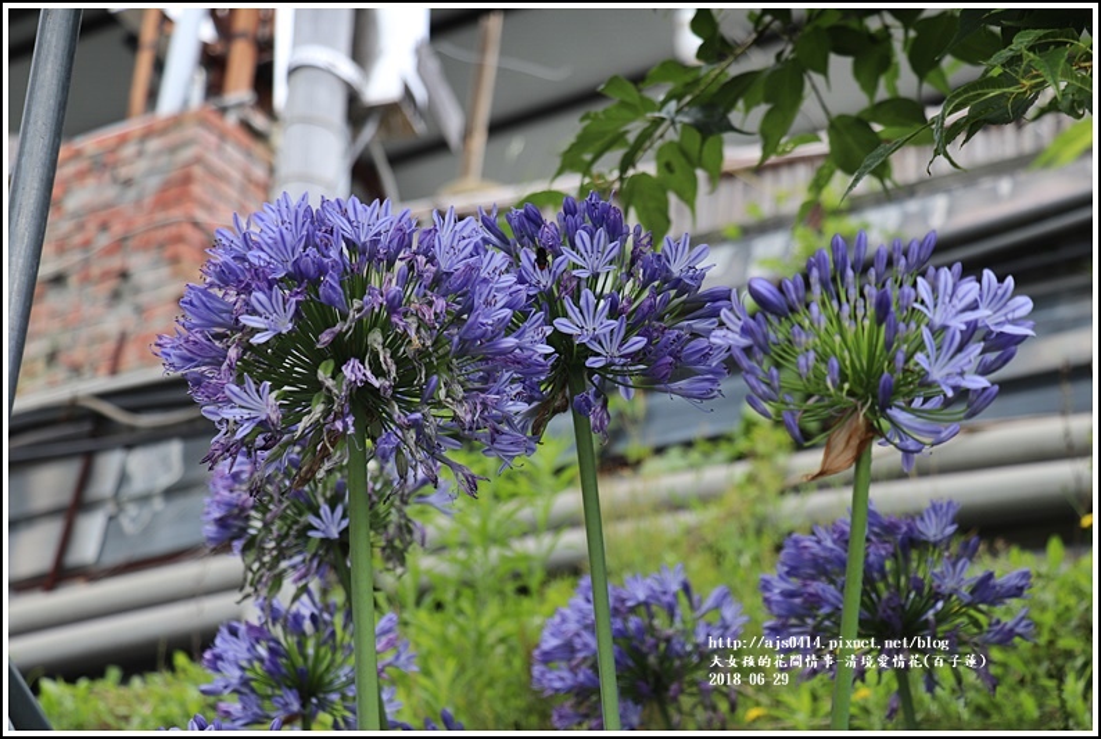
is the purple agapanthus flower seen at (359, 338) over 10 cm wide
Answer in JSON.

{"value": true}

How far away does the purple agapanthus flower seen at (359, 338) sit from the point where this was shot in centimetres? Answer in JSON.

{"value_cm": 89.0}

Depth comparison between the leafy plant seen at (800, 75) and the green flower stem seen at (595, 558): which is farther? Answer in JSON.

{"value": "leafy plant"}

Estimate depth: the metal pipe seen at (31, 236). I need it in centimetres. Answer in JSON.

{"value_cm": 87.5}

